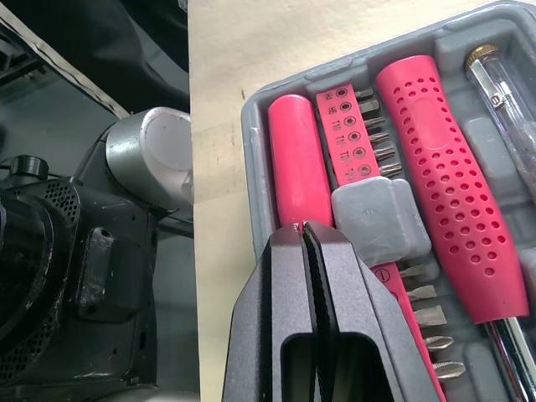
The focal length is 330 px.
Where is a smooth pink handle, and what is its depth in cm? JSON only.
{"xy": [471, 239], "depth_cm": 10.1}
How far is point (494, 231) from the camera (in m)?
0.100
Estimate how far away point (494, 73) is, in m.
0.121
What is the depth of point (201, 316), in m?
0.144
